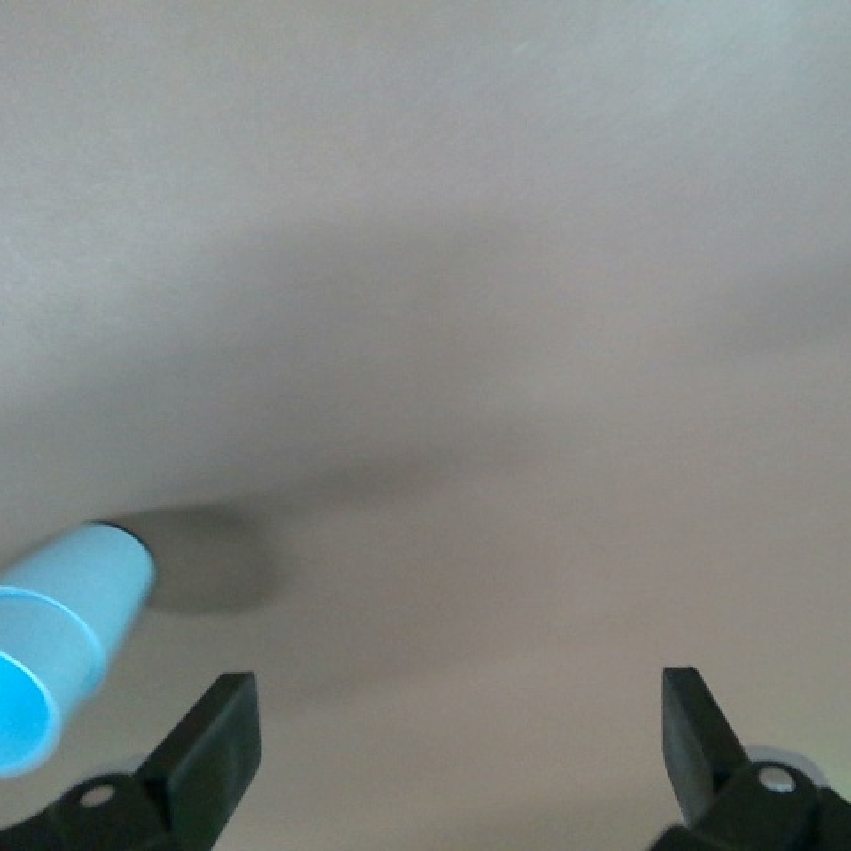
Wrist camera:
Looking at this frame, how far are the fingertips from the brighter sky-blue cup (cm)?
That's about 24.7 centimetres.
